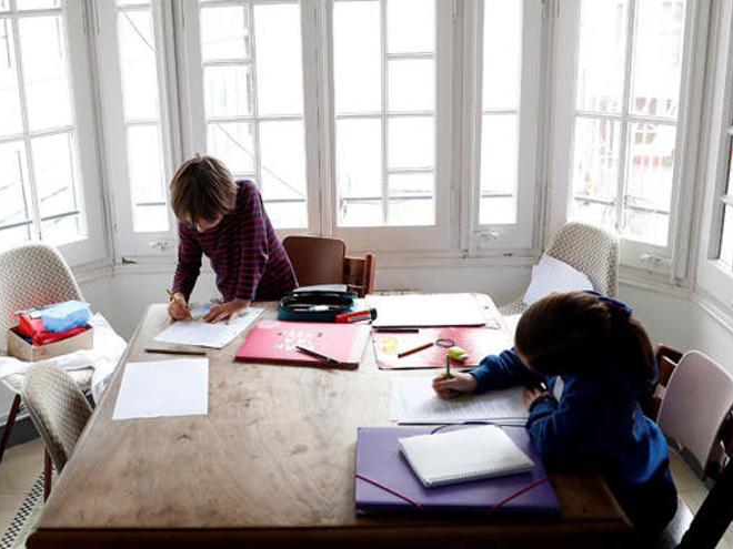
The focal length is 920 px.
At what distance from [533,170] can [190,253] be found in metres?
1.78

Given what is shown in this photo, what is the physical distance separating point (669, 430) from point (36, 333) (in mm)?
2516

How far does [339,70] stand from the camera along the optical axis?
170 inches

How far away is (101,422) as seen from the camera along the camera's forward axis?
7.89 ft

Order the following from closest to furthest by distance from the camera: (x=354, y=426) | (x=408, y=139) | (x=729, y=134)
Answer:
(x=354, y=426) < (x=729, y=134) < (x=408, y=139)

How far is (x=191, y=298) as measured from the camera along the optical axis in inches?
179

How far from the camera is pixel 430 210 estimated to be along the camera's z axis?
4.55 meters

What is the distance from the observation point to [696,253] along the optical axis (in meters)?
4.01

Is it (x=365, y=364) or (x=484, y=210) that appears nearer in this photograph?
(x=365, y=364)

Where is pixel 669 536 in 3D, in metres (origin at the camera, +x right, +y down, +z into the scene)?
(0.73, 0.64, 2.26)

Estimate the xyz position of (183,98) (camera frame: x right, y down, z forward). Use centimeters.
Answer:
(-86, -83, 427)

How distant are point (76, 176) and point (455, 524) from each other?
9.92ft

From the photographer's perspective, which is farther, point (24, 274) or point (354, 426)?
point (24, 274)

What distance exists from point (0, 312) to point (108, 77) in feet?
3.93

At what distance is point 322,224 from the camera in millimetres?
4483

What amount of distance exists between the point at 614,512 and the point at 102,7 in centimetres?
327

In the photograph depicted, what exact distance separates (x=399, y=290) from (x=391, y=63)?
1097 mm

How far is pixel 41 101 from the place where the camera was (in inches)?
162

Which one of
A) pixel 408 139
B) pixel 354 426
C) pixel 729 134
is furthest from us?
pixel 408 139

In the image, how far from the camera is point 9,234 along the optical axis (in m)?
4.17

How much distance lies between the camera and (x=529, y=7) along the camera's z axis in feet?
13.8

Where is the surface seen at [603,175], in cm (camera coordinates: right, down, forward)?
(111, -46, 435)
